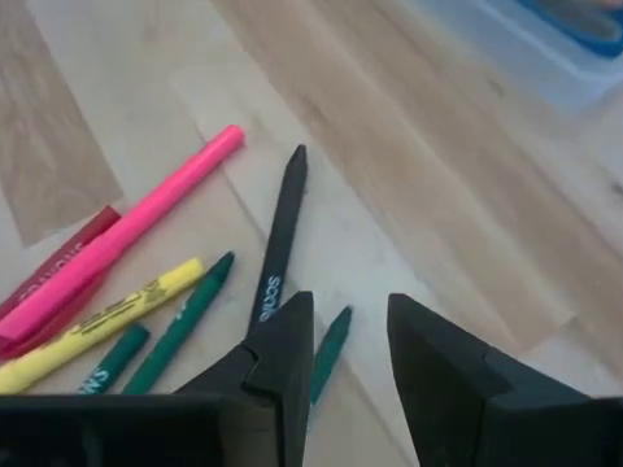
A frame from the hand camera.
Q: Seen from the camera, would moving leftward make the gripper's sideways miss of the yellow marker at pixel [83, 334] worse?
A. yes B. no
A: B. no
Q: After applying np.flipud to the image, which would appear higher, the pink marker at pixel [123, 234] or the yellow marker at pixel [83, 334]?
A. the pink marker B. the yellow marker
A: B. the yellow marker
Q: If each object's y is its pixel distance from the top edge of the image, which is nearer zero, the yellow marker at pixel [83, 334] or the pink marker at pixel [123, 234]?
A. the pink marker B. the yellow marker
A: A. the pink marker
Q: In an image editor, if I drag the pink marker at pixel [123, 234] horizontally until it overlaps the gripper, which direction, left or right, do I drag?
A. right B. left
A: A. right
